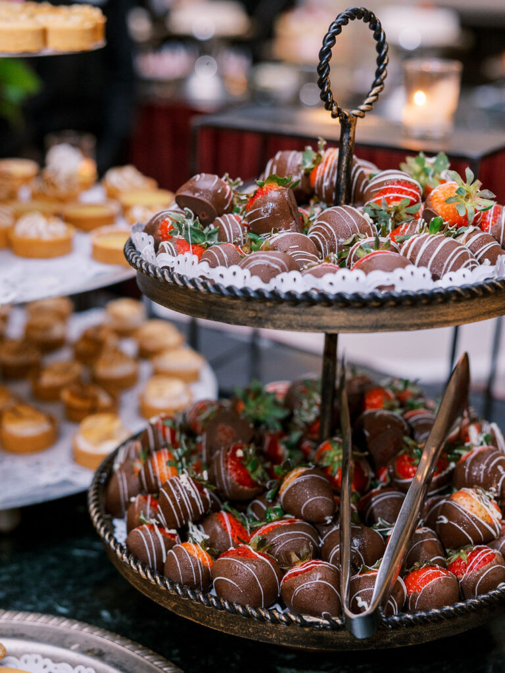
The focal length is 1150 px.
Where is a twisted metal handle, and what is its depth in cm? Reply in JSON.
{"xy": [327, 58], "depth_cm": 63.9}
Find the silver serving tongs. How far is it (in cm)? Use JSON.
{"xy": [408, 507], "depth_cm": 64.7}
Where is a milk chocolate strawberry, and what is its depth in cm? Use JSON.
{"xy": [247, 577], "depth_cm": 65.9}
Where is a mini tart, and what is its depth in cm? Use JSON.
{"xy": [97, 439], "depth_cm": 90.7}
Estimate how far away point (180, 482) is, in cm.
72.8
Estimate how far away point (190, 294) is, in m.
0.632
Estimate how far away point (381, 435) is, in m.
0.787
